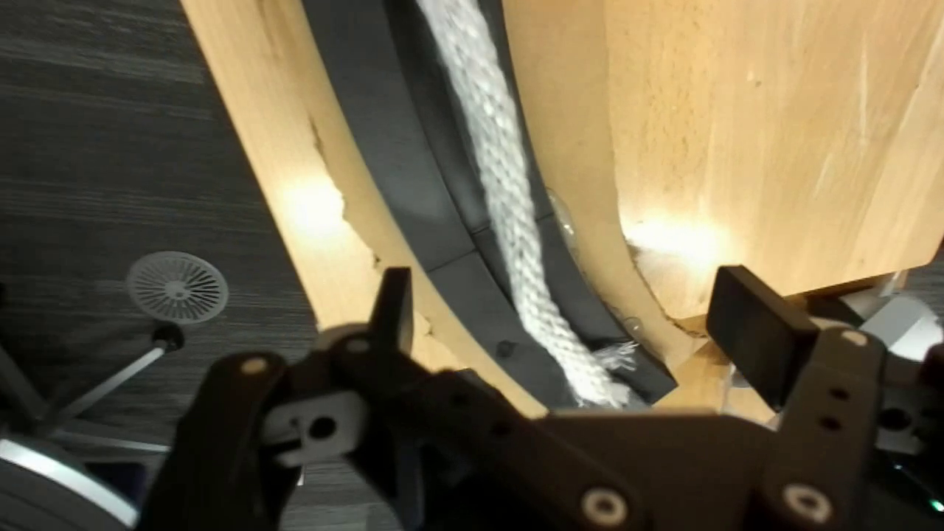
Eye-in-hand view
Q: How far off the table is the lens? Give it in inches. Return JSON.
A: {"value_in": 10.6}
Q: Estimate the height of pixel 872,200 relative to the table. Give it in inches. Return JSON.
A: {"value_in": 0.0}
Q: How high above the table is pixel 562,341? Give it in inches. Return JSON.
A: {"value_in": 3.2}
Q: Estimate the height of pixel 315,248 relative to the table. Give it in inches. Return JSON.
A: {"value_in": 0.0}
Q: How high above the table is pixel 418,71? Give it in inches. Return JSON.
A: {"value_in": 3.1}
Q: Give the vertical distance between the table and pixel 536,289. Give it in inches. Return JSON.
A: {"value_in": 3.2}
